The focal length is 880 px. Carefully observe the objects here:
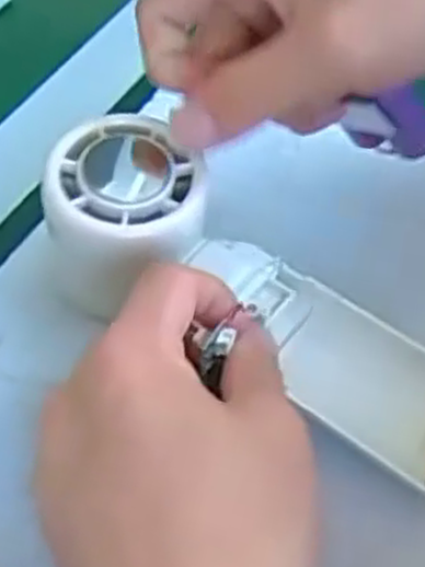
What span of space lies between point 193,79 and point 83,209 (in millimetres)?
55

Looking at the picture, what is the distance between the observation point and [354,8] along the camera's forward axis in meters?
0.25

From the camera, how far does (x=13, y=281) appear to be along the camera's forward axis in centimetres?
33.0

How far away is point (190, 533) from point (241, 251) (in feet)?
0.42

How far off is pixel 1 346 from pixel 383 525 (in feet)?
0.48

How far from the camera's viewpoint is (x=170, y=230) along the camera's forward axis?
0.28m

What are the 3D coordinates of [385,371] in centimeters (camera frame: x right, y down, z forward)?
(5.7, 2.9, 29.8)

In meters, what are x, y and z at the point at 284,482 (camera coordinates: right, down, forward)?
(0.017, 0.047, 0.211)

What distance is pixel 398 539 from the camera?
0.867 ft

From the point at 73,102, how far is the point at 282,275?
0.15m

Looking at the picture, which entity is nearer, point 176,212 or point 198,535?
point 198,535

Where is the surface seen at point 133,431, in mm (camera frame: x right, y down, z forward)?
(-19, 36, 212)

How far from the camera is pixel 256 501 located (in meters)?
0.21

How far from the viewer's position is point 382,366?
0.30 metres

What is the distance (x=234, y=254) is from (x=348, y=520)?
9.6 cm

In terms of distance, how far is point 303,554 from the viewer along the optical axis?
20.2 centimetres

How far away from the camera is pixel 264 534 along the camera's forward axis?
0.20 meters

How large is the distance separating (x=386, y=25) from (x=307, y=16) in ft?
0.07

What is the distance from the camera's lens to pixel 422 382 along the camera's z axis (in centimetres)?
29.3
